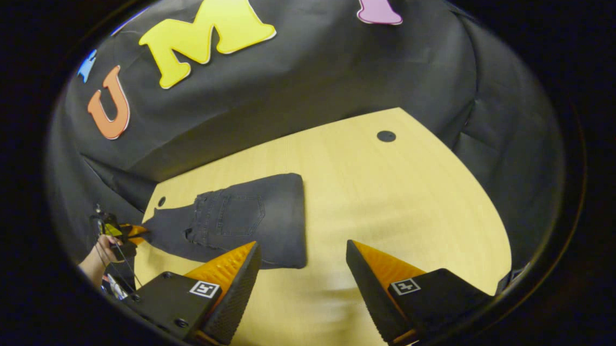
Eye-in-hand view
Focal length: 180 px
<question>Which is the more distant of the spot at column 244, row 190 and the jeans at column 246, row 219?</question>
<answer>spot at column 244, row 190</answer>
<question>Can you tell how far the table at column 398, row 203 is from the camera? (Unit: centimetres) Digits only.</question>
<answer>30.5</answer>
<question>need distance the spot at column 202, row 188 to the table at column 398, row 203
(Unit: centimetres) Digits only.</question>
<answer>56.4</answer>
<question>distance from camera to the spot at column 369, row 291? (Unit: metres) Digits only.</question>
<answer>0.082</answer>
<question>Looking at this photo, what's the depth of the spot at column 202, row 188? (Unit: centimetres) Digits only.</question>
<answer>50.1</answer>
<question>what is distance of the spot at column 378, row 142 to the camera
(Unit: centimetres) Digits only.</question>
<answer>43.2</answer>
